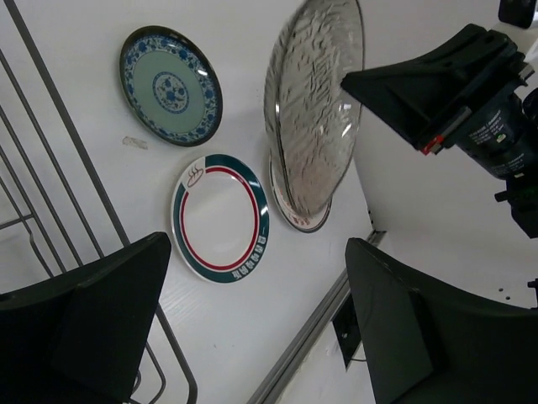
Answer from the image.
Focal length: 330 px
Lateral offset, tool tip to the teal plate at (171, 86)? The lateral move that lines the hand up with the teal plate at (171, 86) is 12.2 centimeters to the left.
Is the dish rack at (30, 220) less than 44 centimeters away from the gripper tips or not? yes
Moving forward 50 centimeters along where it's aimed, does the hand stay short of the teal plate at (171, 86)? no
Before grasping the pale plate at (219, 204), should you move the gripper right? no
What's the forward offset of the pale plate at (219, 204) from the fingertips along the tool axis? The approach-axis offset between the TCP and the pale plate at (219, 204) is 21.4 centimeters.
